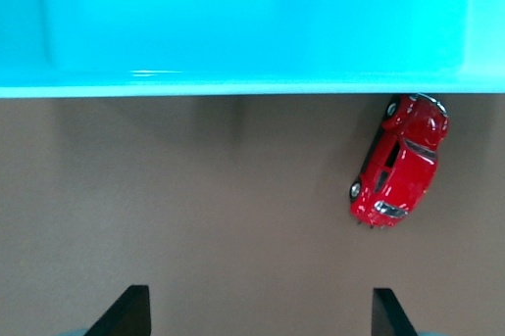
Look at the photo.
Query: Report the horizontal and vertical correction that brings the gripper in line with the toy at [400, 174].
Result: 8.6 centimetres to the right and 3.8 centimetres up.
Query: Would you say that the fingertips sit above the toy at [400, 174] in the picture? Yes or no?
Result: No.
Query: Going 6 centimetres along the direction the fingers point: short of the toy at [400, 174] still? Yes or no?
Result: Yes.
